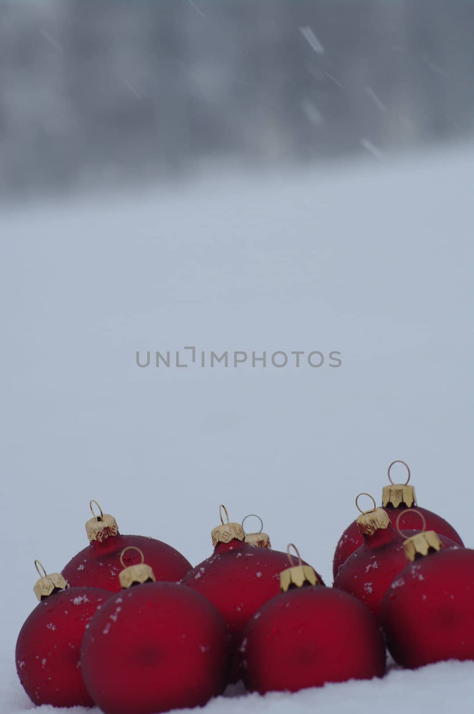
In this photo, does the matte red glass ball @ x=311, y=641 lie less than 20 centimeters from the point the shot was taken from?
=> no
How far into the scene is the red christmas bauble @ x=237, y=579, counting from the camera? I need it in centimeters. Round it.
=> 54 centimeters
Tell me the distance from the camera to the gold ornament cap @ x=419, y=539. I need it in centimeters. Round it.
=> 52 centimeters
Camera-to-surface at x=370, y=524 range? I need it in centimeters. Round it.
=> 56 centimeters
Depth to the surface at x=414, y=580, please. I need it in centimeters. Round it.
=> 50 centimeters
